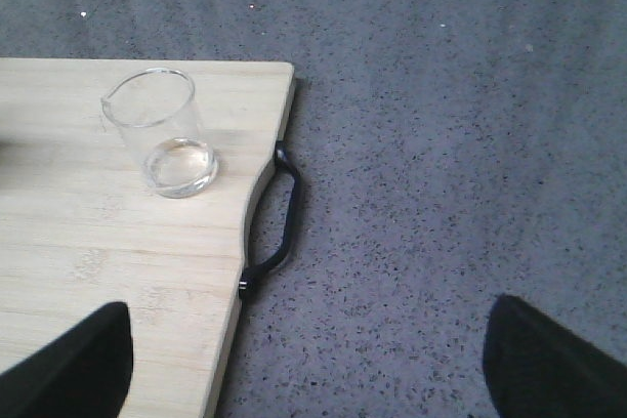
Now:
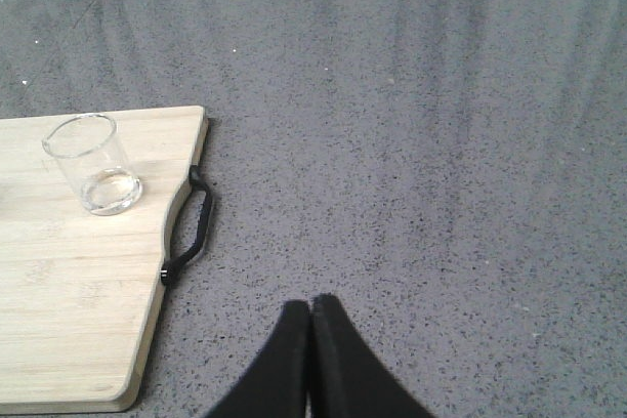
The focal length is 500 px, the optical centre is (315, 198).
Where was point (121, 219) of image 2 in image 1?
[191, 205]
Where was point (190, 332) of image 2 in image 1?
[271, 369]
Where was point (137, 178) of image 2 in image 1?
[213, 153]
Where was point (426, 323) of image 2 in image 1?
hidden
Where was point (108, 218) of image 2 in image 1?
[175, 202]
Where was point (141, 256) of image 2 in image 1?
[216, 259]
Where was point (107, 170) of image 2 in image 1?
[177, 139]
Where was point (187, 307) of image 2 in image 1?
[269, 333]
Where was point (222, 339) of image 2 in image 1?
[313, 386]
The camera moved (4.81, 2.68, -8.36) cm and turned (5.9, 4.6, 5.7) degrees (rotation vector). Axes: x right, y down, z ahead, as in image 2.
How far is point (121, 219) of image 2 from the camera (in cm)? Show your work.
Match in image 1: (191, 205)
Lens distortion: small
Without the rotation = (191, 205) rotated by (-5.9, -4.6, -5.7) degrees = (150, 272)
Shift in y = 272 - 219 = 53 px
Pixels from centre = 272 - 198 = 74 px
Depth = (focal length * move down - pixels from centre * move ahead) / shift = (500 * 2.68 - 74 * (-8.36)) / 53 = (1340 - (-618.64)) / 53 = 1958.64 / 53 = 37.0 cm
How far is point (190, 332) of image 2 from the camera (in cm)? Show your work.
Match in image 1: (271, 369)
Lens distortion: small
Without the rotation = (271, 369) rotated by (-5.9, -4.6, -5.7) degrees = (248, 437)
Shift in y = 437 - 332 = 105 px
Pixels from centre = 437 - 198 = 239 px
Depth = (focal length * move down - pixels from centre * move ahead) / shift = (500 * 2.68 - 239 * (-8.36)) / 105 = (1340 - (-1998.04)) / 105 = 3338.04 / 105 = 31.8 cm
